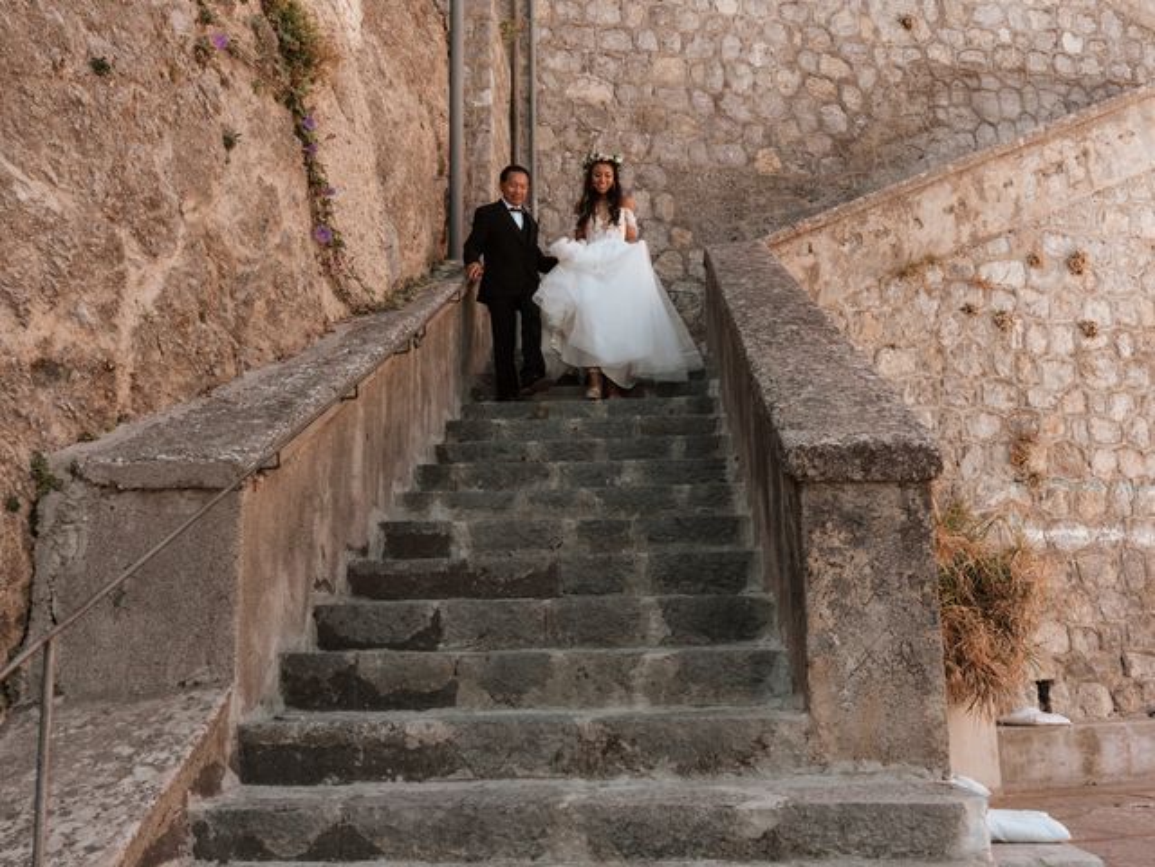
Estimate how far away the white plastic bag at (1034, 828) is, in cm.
391.0
